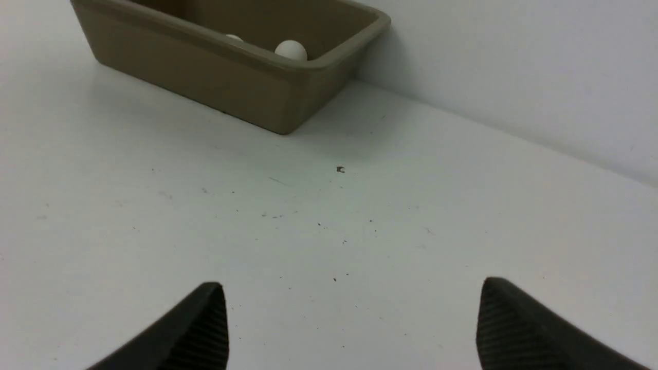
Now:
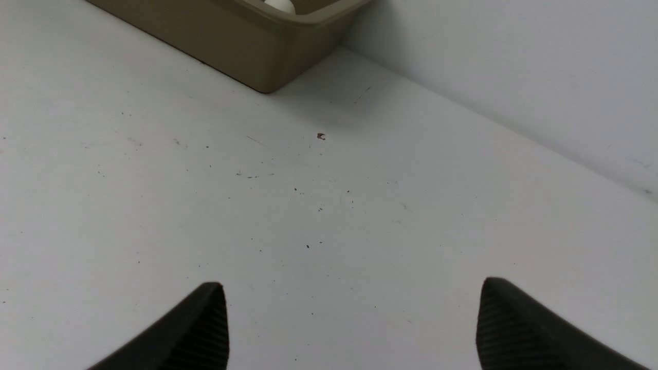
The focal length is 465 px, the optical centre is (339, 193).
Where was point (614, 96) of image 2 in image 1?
[630, 97]
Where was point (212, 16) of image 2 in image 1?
[228, 70]
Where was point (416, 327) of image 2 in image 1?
[447, 350]
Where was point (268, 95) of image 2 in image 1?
[287, 136]
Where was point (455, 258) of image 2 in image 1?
[482, 277]
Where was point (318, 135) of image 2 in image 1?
[338, 169]
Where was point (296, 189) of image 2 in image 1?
[320, 224]
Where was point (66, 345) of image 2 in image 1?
out of view
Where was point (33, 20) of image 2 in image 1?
[66, 91]
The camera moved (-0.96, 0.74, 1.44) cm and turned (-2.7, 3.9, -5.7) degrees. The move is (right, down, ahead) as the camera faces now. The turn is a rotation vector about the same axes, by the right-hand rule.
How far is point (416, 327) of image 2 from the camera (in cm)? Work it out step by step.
Same point in image 1: (447, 350)
Lens distortion: small
Without the rotation = (447, 350) rotated by (2.7, -3.9, 5.7) degrees = (398, 332)
Parallax in x = 398 − 416 = -18 px
Pixels from centre = 398 − 339 = 59 px
Depth = (focal length × move right − pixels from centre × move ahead) / parallax = (465 × (-0.96) − 59 × 1.44) / (-18) = (-446.4 − 84.96) / (-18) = -531.36 / (-18) = 29.5 cm
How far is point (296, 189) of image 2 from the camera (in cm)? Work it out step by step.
Same point in image 1: (320, 224)
Lens distortion: small
Without the rotation = (320, 224) rotated by (2.7, -3.9, 5.7) degrees = (286, 199)
Parallax in x = 286 − 296 = -10 px
Pixels from centre = 286 − 339 = -53 px
Depth = (focal length × move right − pixels from centre × move ahead) / parallax = (465 × (-0.96) − (-53) × 1.44) / (-10) = (-446.4 − (-76.32)) / (-10) = -370.08 / (-10) = 37.0 cm
